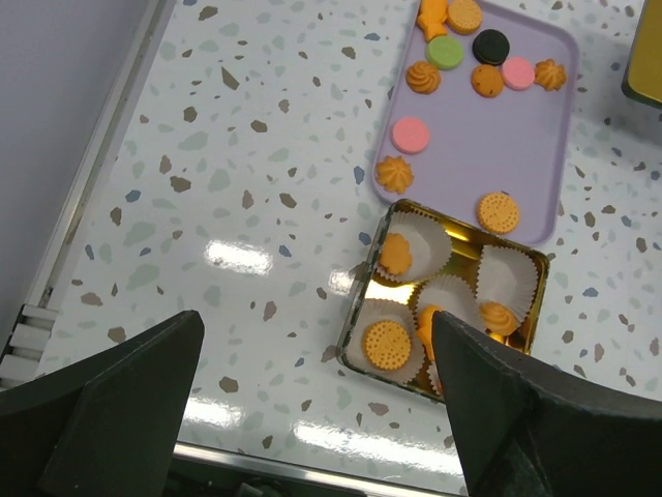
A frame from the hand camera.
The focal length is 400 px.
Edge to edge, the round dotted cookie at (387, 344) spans 0.05 m.
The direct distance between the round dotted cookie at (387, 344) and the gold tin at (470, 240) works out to 0.14 m.
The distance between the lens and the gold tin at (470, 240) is 0.42 m.
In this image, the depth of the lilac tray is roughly 0.48 m.
